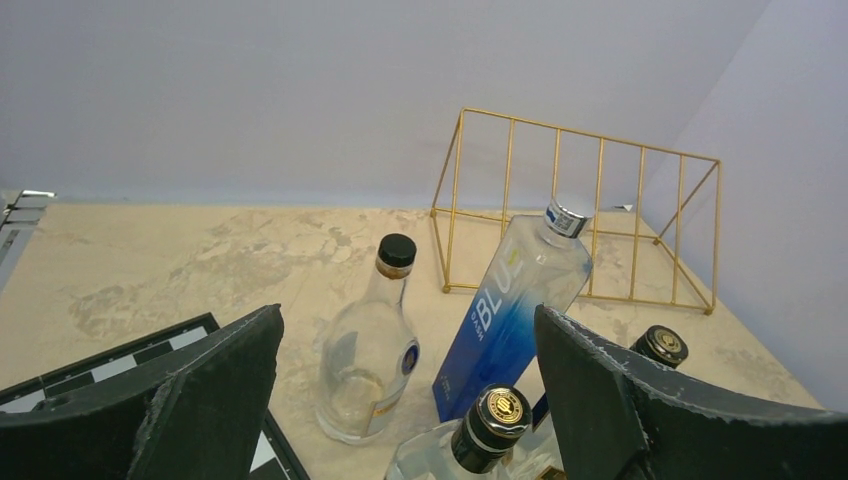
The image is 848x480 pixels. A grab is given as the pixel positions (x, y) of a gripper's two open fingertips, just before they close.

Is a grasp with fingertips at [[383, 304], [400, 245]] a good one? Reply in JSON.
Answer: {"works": true}

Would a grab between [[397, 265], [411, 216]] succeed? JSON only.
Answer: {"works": false, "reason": "finger_hits_object"}

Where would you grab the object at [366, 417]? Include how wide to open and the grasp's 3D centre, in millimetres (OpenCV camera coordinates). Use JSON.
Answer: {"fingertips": [[362, 271], [417, 286]], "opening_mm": 45, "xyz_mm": [-32, 28, 337]}

